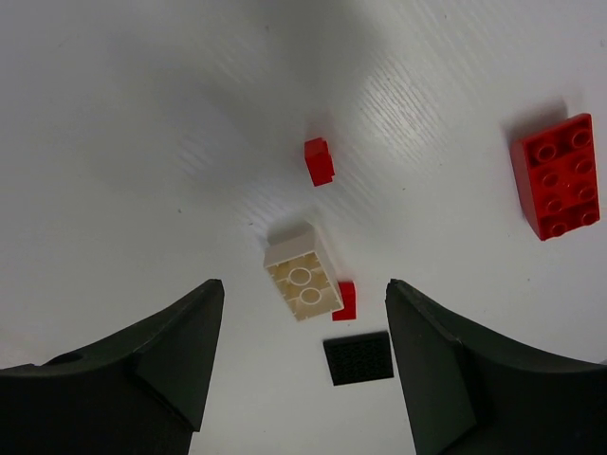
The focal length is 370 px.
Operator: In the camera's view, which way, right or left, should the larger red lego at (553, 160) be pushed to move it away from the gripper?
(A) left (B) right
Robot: (B)
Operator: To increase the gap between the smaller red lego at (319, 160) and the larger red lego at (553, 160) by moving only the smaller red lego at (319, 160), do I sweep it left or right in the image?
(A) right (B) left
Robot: (B)
